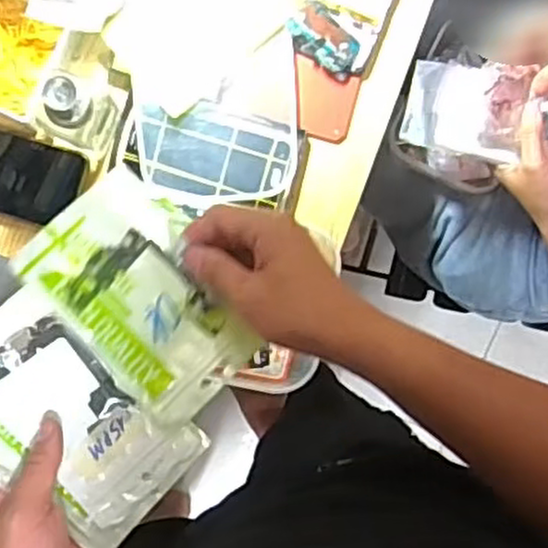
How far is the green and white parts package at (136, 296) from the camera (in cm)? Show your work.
Edge pixels: (59, 212), (222, 387)
Real span ≈ 16.0 cm
Span in the image = sqrt((222 - 59)^2 + (387 - 212)^2) = 239 px
Focal length ≈ 730 px
Depth = focal length * real span / span in the image = 730 * 16.0 / 239 = 48.9 cm
